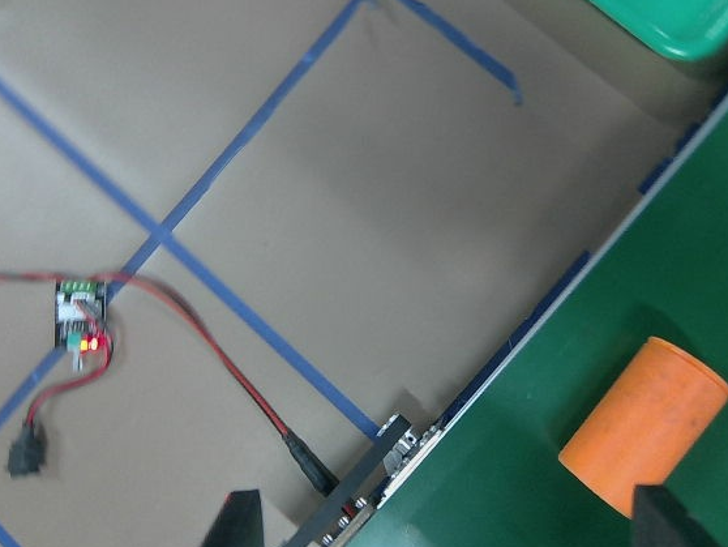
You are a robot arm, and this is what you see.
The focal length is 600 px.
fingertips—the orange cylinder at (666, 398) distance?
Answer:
18.5 centimeters
